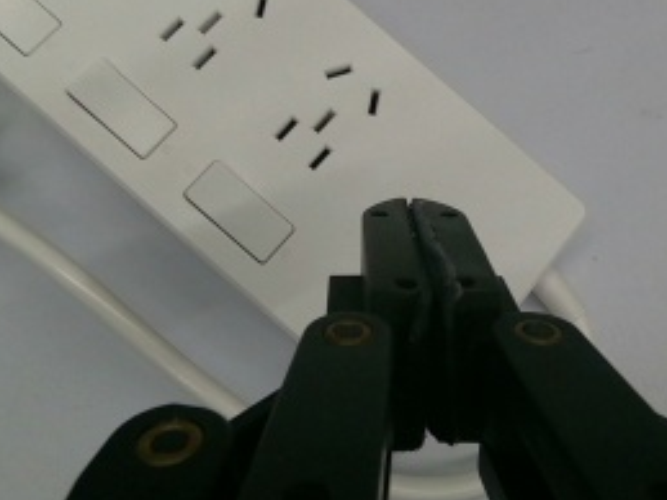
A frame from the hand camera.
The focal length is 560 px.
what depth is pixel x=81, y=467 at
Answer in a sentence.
The z-distance from the camera to pixel x=81, y=467 is 17.0 centimetres.
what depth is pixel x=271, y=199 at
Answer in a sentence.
The z-distance from the camera to pixel x=271, y=199 is 15.8 centimetres.
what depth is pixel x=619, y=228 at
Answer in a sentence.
The z-distance from the camera to pixel x=619, y=228 is 18.5 centimetres.
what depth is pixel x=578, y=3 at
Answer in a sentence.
The z-distance from the camera to pixel x=578, y=3 is 19.5 centimetres.
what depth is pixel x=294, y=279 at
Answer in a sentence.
The z-distance from the camera to pixel x=294, y=279 is 15.5 centimetres.
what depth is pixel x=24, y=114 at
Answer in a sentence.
The z-distance from the camera to pixel x=24, y=114 is 18.4 centimetres.
